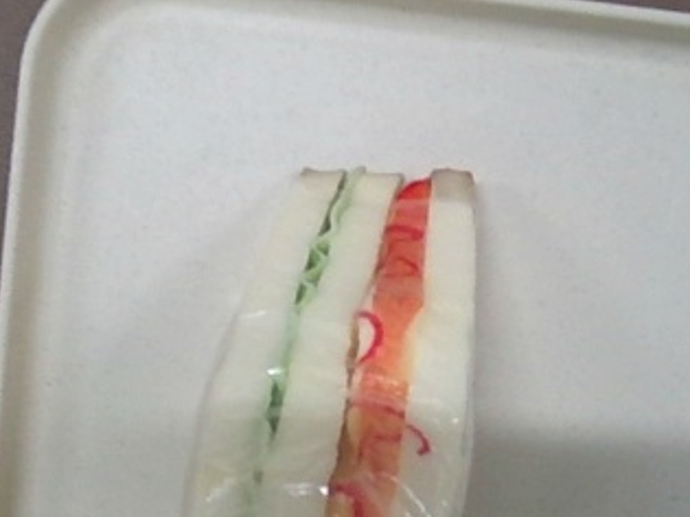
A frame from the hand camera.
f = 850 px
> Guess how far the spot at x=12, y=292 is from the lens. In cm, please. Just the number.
22.3
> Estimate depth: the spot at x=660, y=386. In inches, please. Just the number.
8.9
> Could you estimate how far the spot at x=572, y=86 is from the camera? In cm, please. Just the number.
22.9
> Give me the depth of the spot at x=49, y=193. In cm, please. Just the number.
23.0
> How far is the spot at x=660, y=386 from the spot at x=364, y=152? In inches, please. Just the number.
4.0
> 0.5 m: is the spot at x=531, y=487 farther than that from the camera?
no
